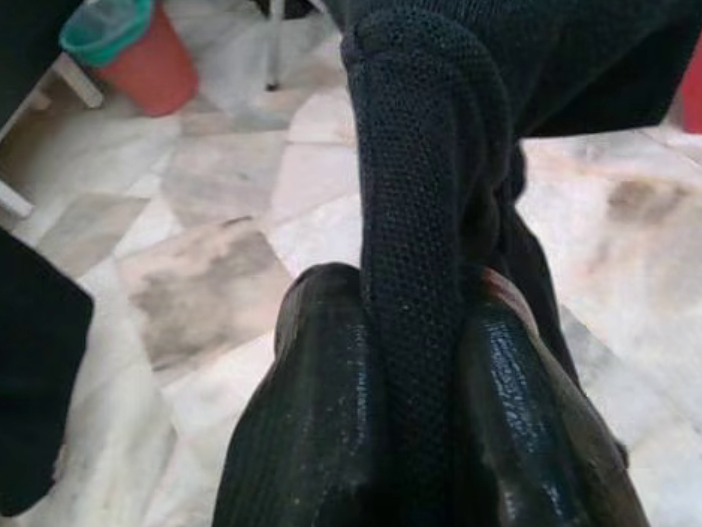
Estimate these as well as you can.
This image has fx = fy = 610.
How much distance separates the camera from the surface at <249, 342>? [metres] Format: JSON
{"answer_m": 1.080}

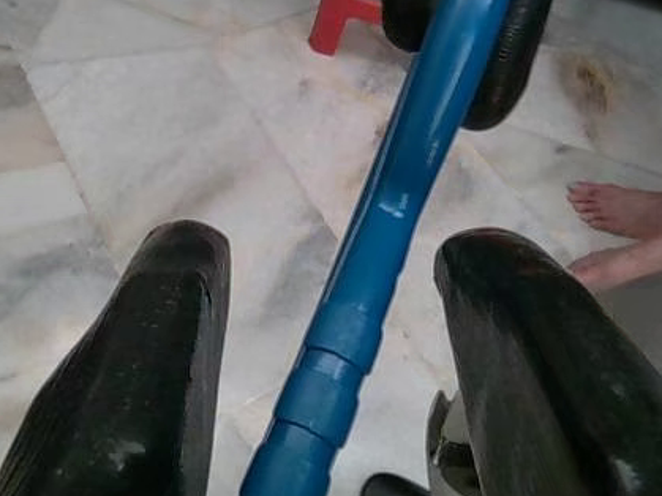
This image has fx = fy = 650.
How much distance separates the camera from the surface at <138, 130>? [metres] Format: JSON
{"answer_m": 1.041}

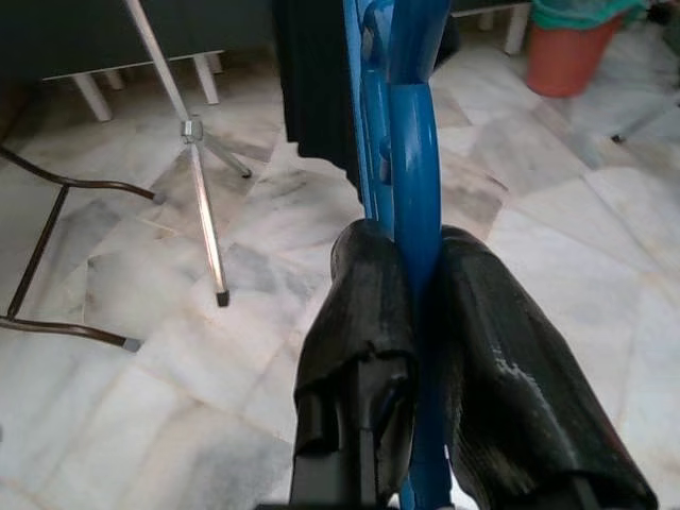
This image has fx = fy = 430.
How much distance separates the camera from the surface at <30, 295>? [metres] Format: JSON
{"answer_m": 1.009}

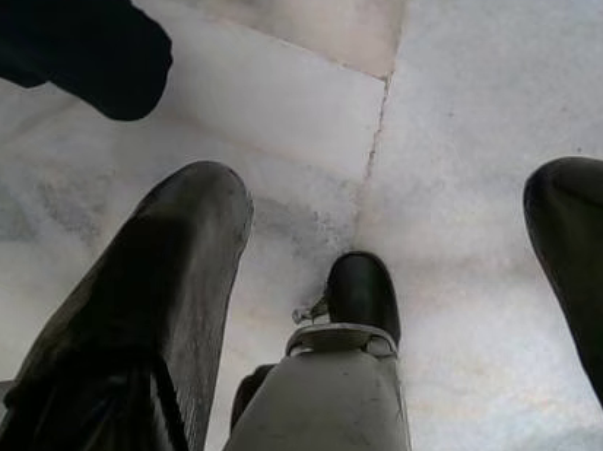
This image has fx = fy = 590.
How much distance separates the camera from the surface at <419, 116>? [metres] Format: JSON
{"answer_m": 0.614}

